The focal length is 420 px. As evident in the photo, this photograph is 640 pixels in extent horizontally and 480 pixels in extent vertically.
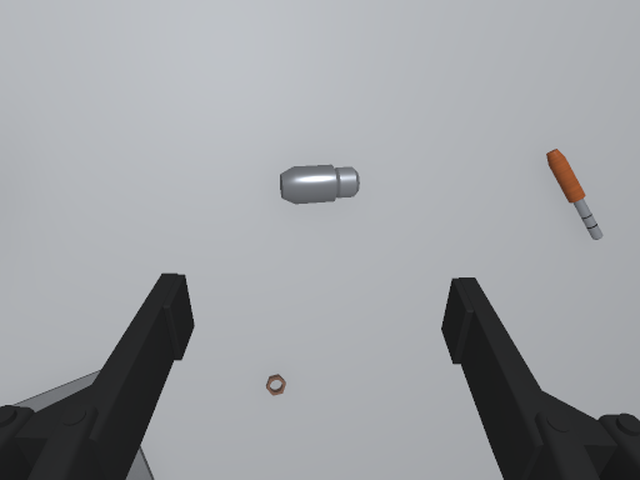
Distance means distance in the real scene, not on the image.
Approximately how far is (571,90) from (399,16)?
125mm

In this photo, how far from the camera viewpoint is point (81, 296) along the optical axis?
220 mm

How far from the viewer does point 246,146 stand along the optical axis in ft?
0.776

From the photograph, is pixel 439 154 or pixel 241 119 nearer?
pixel 241 119

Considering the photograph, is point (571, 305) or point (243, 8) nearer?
point (243, 8)

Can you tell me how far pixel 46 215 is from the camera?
21.7 cm

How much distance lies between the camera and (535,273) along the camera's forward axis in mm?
273

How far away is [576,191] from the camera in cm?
26.7

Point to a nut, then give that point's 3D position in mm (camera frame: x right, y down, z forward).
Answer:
(275,390), at (-25, 85, 238)

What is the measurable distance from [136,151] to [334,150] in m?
0.108

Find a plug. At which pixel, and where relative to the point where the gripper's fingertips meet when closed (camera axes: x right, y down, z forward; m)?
[318,184], offset (0.000, -0.051, 0.079)

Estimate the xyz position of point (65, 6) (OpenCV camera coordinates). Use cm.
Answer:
(-13.1, -12.0, 21.8)

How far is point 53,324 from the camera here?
0.713 feet

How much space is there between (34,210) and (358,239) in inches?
6.76

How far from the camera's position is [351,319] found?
24.9 cm

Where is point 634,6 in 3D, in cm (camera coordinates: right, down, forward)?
(21.3, -15.8, 28.7)

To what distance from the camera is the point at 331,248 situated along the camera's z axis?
246 millimetres

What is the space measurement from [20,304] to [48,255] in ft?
0.091
